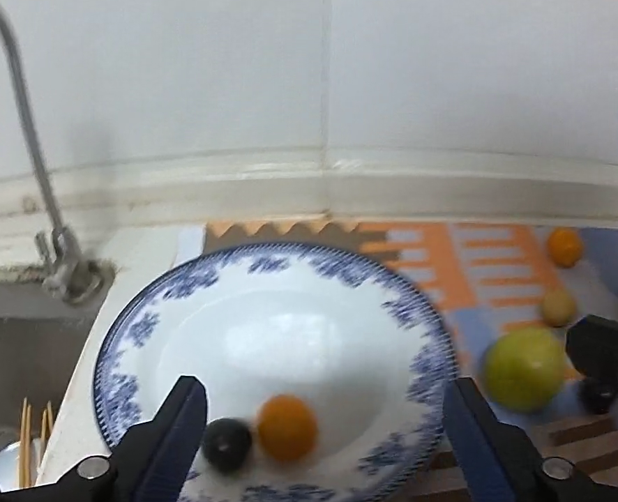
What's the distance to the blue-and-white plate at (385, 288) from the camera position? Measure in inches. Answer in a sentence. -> The estimated depth of the blue-and-white plate at (385, 288) from the camera is 11.6 in.
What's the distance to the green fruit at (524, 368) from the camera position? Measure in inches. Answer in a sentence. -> The estimated depth of the green fruit at (524, 368) from the camera is 8.0 in.
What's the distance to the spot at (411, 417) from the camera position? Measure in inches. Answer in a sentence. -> The estimated depth of the spot at (411, 417) from the camera is 8.3 in.
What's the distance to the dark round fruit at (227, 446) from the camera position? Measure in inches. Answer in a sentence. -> The estimated depth of the dark round fruit at (227, 446) from the camera is 7.4 in.
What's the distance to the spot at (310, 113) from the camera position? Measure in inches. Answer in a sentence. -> The estimated depth of the spot at (310, 113) from the camera is 14.2 in.
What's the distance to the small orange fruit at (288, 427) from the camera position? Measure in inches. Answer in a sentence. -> The estimated depth of the small orange fruit at (288, 427) from the camera is 7.8 in.
